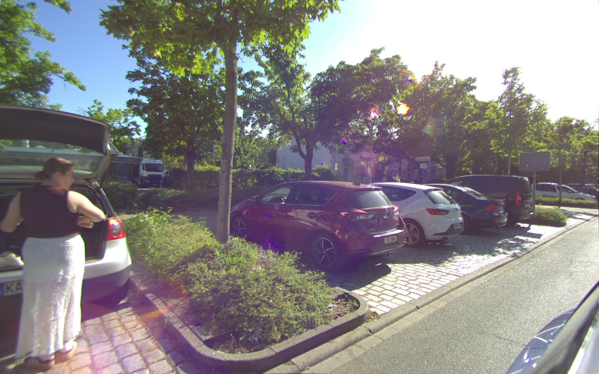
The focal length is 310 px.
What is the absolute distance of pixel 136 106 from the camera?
13880 millimetres

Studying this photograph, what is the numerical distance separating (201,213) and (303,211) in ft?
20.9

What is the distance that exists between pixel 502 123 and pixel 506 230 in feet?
19.2

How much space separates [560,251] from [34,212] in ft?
31.3

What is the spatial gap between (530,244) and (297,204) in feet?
20.5

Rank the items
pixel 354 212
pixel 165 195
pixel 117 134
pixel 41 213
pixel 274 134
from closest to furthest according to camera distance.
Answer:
1. pixel 41 213
2. pixel 354 212
3. pixel 165 195
4. pixel 274 134
5. pixel 117 134

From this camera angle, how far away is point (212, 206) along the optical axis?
482 inches

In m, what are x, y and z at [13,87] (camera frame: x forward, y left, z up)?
(10.58, 9.62, 3.15)

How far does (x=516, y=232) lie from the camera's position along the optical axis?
30.6ft

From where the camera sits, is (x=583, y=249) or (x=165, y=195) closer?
(x=583, y=249)

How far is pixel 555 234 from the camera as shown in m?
9.29

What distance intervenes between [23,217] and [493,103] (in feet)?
56.8

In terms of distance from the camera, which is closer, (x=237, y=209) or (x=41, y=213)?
(x=41, y=213)

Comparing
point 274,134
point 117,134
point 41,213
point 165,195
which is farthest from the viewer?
point 117,134

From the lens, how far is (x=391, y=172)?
39851 mm

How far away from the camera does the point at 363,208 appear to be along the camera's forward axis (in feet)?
16.5

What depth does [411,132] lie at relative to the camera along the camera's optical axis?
24.8 meters

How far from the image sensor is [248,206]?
688cm

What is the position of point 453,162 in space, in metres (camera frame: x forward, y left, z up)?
(32.06, -16.36, 2.11)

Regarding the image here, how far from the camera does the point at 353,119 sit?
1826cm

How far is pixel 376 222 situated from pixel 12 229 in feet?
14.6

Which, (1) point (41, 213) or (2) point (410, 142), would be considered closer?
(1) point (41, 213)

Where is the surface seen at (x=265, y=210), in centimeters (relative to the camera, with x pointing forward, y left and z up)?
(639, 62, -55)
